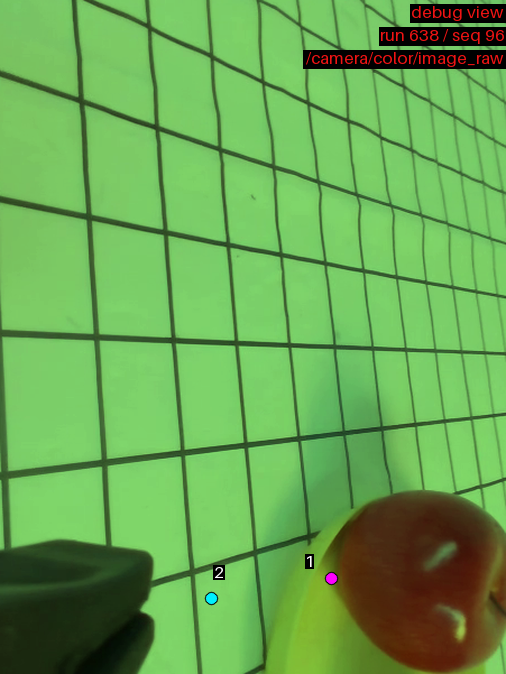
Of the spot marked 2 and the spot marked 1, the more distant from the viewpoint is the spot marked 1.
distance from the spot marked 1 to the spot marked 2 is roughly 3.1 inches
